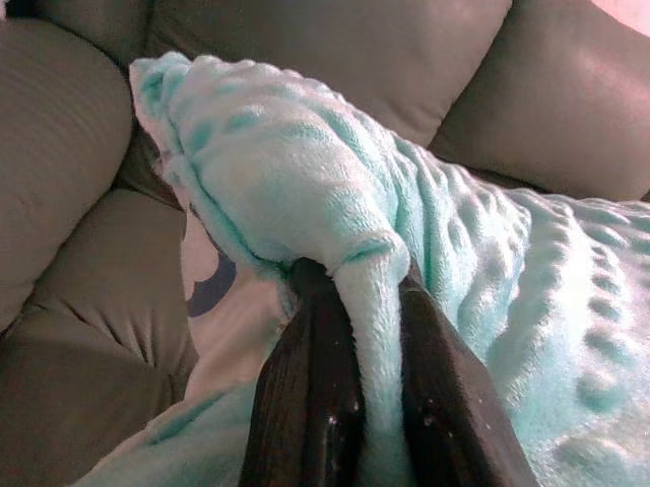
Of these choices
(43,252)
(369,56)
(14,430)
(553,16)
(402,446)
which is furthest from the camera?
(553,16)

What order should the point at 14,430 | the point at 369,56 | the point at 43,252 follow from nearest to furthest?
1. the point at 14,430
2. the point at 43,252
3. the point at 369,56

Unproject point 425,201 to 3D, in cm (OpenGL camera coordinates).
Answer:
(2.9, 1.2, -12.4)

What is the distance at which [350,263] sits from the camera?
7.3cm

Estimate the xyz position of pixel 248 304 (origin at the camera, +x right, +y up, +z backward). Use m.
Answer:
(-0.023, -0.018, -0.116)

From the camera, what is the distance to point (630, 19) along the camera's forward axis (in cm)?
90.0

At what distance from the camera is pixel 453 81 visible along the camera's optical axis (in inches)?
27.87

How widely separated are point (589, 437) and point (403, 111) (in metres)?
0.653

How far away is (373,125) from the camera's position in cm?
12.9

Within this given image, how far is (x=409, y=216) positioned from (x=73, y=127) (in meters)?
0.550

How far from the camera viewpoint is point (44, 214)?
0.458 m

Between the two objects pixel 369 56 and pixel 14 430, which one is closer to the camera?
pixel 14 430

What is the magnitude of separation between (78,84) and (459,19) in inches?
22.15

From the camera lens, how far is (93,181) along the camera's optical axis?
1.852ft

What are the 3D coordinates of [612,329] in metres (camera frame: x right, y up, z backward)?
(0.084, -0.026, -0.122)

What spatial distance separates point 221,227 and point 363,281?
0.173 ft

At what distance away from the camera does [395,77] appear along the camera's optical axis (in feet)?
2.102

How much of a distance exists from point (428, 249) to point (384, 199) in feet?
0.067

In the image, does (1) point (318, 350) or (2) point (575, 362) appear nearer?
(1) point (318, 350)

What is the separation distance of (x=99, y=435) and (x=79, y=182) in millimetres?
327

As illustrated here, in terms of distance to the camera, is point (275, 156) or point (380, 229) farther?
point (275, 156)

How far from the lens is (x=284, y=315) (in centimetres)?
10.0

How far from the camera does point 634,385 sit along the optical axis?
10.6 cm
